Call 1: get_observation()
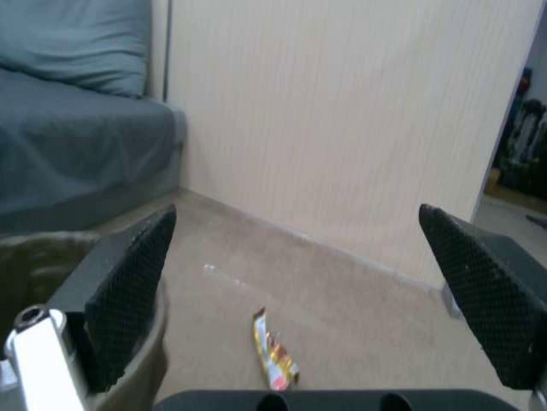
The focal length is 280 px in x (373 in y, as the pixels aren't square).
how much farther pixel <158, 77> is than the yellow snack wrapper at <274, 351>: 608 mm
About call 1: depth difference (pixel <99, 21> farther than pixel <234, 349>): 428 mm
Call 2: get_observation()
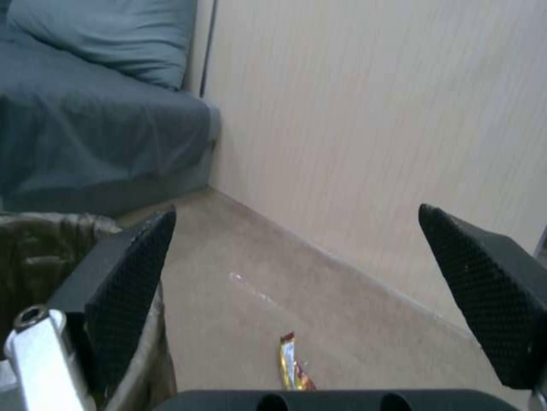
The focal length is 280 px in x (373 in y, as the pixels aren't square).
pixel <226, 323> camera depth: 683 mm
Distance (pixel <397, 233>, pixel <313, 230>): 319 mm
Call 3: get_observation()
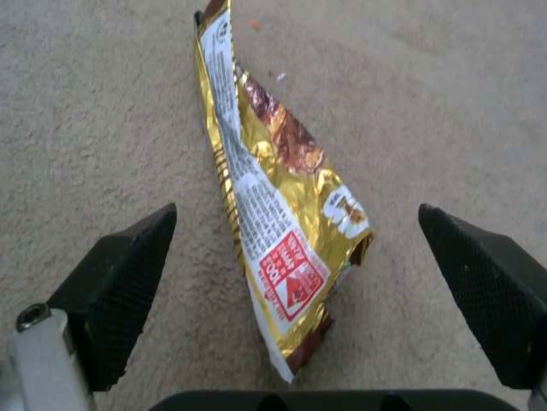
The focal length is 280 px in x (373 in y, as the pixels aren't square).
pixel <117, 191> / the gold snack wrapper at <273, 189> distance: 98 mm
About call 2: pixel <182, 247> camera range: 870 mm
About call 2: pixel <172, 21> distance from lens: 1122 mm
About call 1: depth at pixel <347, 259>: 1144 mm
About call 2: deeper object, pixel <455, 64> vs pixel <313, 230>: pixel <313, 230>
